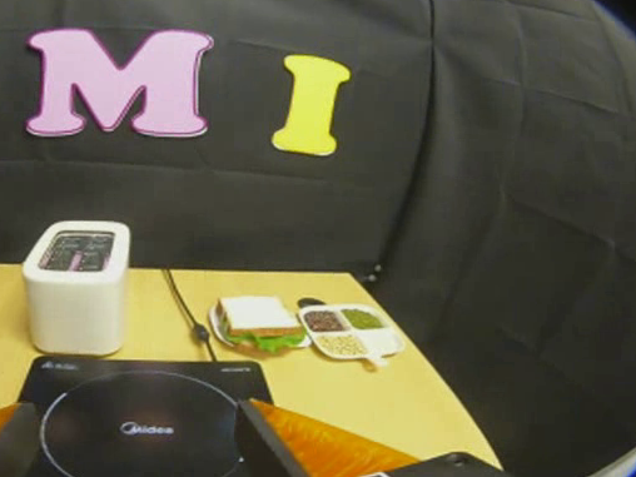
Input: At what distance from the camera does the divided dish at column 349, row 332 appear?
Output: 59.1 cm
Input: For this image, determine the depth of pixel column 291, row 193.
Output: 87.1 cm
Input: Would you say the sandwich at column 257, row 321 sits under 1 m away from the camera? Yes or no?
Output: yes
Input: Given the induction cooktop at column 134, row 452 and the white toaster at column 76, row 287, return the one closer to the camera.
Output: the induction cooktop
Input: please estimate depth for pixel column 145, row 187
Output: 71.1 cm
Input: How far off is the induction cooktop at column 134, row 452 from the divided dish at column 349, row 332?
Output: 39.7 cm
